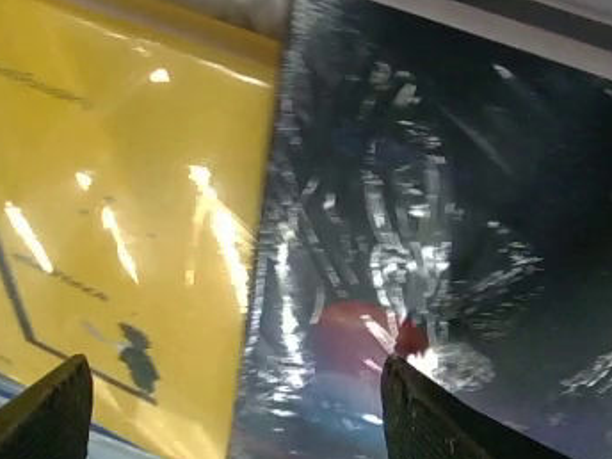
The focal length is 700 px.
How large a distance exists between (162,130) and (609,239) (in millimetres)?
87

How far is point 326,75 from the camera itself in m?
0.12

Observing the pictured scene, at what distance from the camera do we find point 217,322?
0.19 meters

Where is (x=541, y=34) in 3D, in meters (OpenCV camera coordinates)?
(0.033, -0.028, 0.104)

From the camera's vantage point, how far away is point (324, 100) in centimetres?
11.8

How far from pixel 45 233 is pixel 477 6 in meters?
0.14

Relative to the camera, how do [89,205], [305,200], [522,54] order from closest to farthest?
1. [522,54]
2. [305,200]
3. [89,205]

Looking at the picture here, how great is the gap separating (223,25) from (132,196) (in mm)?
52

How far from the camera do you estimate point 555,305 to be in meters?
0.12

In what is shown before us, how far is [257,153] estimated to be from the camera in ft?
0.46

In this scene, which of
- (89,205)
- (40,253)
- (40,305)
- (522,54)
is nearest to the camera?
(522,54)

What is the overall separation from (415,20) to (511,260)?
4.4 cm

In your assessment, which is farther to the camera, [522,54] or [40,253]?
[40,253]

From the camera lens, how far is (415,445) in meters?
0.12

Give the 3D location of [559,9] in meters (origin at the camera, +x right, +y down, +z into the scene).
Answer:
(0.039, -0.034, 0.112)

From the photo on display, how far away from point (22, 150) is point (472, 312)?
11.6 centimetres

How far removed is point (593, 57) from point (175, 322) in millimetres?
137

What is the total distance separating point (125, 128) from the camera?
15.1 cm

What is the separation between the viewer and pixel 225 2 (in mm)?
135

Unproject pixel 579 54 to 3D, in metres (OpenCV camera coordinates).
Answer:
(0.038, -0.024, 0.102)

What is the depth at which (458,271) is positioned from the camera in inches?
5.06

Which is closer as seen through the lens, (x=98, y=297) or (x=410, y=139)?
(x=410, y=139)
